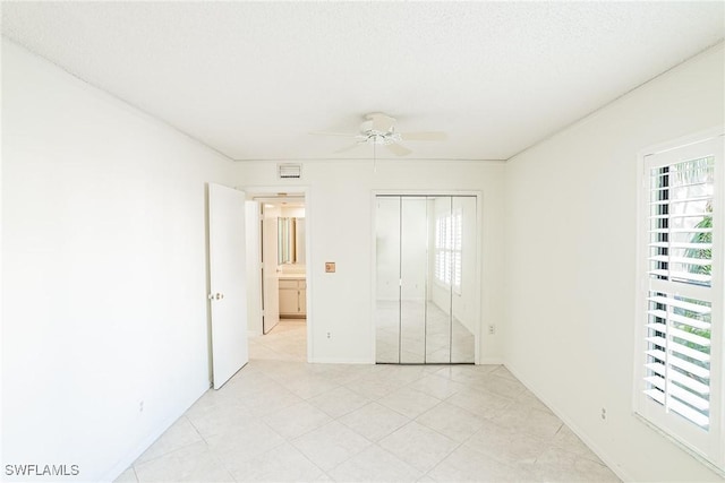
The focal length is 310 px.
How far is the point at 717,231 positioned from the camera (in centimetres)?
149

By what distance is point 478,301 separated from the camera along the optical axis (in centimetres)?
391

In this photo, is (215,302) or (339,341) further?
(339,341)

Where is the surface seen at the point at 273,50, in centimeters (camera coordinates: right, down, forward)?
(-44, -95, 155)

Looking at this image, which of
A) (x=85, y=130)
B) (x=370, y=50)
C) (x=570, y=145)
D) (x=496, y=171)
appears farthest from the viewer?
(x=496, y=171)

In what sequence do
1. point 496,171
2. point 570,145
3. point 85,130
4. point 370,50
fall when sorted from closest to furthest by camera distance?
1. point 370,50
2. point 85,130
3. point 570,145
4. point 496,171

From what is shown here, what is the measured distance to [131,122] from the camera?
88.8 inches

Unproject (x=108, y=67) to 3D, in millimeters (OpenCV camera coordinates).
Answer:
(-1405, -964, 1730)

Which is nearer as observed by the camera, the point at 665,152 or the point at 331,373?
the point at 665,152

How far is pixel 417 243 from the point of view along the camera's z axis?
3.93 metres

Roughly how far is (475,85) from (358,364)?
10.8 ft

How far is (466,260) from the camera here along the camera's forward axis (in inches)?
157

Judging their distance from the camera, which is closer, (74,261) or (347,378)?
(74,261)

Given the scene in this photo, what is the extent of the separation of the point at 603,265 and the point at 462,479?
5.85 feet

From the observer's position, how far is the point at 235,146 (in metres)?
3.34

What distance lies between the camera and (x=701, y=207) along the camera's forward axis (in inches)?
64.4

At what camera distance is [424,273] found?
3.94m

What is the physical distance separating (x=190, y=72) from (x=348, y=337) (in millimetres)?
3196

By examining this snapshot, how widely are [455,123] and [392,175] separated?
1.35 m

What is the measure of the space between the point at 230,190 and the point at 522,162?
3294 millimetres

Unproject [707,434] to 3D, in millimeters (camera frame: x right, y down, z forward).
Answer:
(1690, 949, 1535)

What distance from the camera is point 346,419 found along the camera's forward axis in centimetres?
276

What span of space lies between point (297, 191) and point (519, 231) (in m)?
2.69
